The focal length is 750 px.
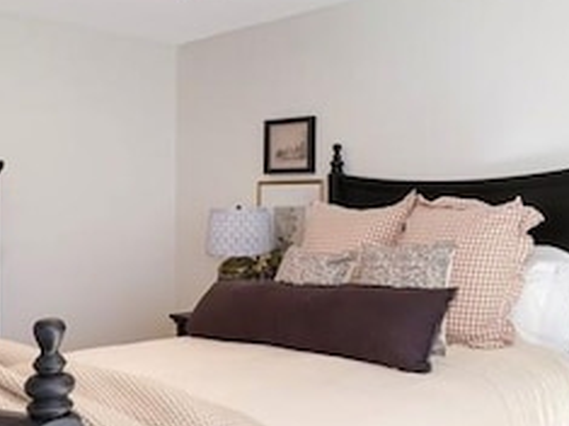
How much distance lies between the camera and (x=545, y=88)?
9.96 feet

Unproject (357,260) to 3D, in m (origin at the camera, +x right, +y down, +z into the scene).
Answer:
(0.30, 0.19, 2.99)

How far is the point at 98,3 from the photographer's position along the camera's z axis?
4.09 meters

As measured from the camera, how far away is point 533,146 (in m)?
3.08

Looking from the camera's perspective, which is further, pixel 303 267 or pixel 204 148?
pixel 204 148

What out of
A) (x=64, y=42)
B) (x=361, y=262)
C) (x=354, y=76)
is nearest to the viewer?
(x=361, y=262)

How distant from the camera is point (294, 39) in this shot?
420cm

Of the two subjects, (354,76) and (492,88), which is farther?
(354,76)

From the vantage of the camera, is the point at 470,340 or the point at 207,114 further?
the point at 207,114

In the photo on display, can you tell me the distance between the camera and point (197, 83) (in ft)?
16.0

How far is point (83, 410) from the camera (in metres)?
1.64

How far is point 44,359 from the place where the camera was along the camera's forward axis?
1.22 metres

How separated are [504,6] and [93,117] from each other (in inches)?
101

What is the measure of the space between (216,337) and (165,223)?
2214 millimetres

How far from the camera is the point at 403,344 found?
7.54 ft

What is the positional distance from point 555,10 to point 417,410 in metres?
1.89

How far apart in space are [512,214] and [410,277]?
471 mm

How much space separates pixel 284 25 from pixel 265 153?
0.73 metres

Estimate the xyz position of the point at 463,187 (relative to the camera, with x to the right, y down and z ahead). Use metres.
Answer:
(0.79, -0.11, 3.23)

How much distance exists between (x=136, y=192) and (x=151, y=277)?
544 millimetres

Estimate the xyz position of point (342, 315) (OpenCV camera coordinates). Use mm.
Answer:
(202, 341, 2507)

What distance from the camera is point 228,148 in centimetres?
465

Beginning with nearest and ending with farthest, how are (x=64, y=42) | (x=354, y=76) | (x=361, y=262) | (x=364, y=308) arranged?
(x=364, y=308)
(x=361, y=262)
(x=354, y=76)
(x=64, y=42)
